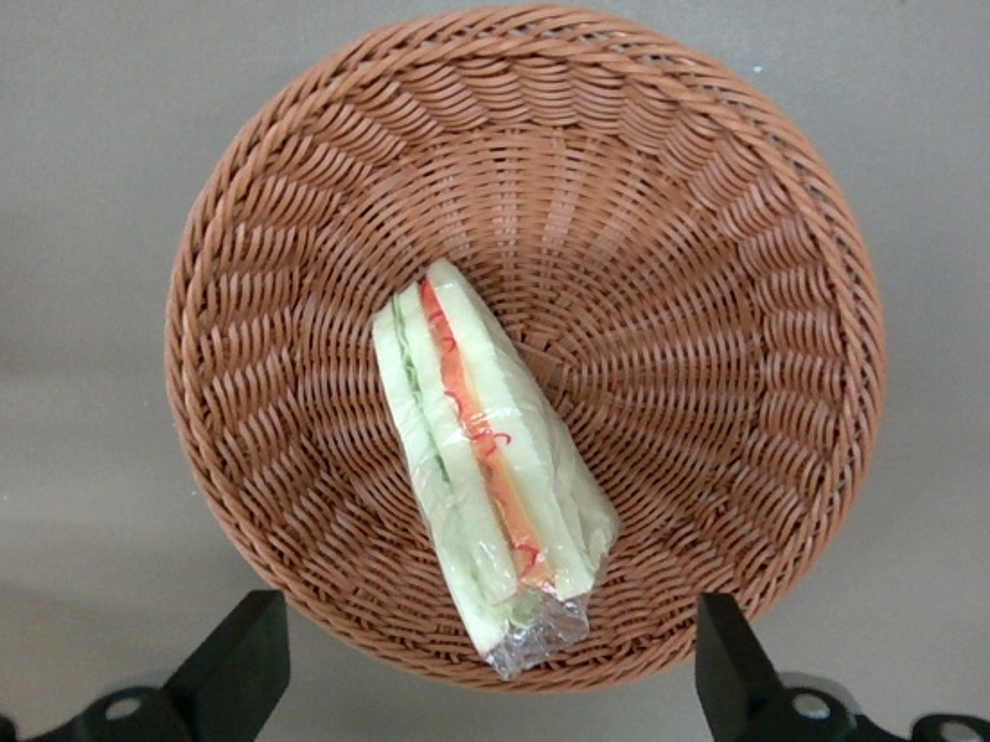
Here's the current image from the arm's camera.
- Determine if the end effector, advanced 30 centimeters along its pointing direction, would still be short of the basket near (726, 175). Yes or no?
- no
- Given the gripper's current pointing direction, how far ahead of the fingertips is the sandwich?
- approximately 8.9 centimeters
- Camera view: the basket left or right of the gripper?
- right
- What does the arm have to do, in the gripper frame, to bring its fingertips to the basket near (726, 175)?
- right 8.3 centimeters, then up 11.3 centimeters, then forward 12.9 centimeters
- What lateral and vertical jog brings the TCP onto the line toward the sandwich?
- left 0.9 centimeters, then up 0.7 centimeters
